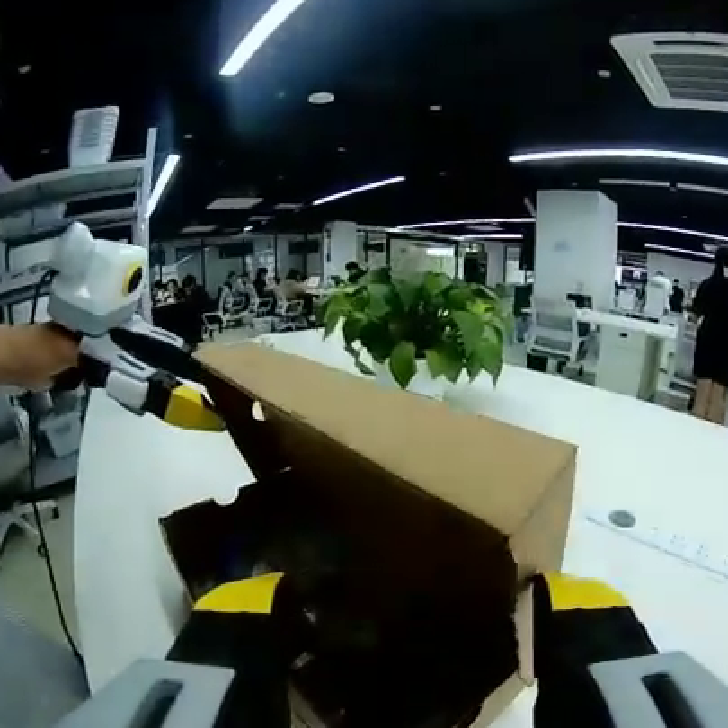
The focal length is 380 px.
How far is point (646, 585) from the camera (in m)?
0.318
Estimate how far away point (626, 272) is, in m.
5.251
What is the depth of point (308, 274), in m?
6.077
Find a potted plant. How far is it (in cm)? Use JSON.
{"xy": [432, 328], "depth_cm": 64.8}
